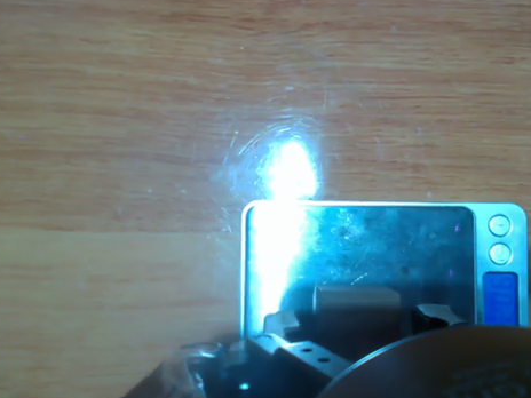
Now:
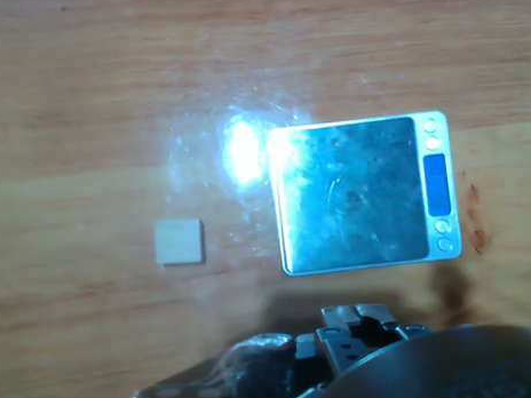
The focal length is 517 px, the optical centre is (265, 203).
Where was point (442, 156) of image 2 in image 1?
[513, 275]
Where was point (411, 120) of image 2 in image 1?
[470, 213]
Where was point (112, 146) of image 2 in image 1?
[13, 194]
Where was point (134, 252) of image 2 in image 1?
[22, 357]
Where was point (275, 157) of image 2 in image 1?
[249, 243]
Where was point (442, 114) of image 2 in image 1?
[519, 210]
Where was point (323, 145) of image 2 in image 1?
[325, 236]
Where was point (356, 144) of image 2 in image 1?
[378, 241]
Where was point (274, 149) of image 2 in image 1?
[250, 229]
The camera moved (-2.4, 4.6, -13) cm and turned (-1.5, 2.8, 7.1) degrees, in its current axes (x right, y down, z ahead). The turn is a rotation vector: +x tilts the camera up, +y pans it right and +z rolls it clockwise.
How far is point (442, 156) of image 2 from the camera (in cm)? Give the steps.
Match in image 1: (513, 275)
Lens distortion: small
Without the rotation = (513, 275) rotated by (1.5, -2.8, -7.1) degrees = (488, 231)
Shift in y = 231 - 156 = 75 px
Pixels from centre = 231 - 203 = 28 px
Depth = (focal length · move down - pixels from centre · move ahead) / shift = (517 · 4.6 - 28 · (-13)) / 75 = (2378.2 - (-364)) / 75 = 2742.2 / 75 = 36.6 cm
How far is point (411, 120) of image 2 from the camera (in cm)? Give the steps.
Match in image 1: (470, 213)
Lens distortion: small
Without the rotation = (470, 213) rotated by (1.5, -2.8, -7.1) degrees = (440, 176)
Shift in y = 176 - 120 = 56 px
Pixels from centre = 176 - 203 = -27 px
Depth = (focal length · move down - pixels from centre · move ahead) / shift = (517 · 4.6 - (-27) · (-13)) / 56 = (2378.2 - 351) / 56 = 2027.2 / 56 = 36.2 cm
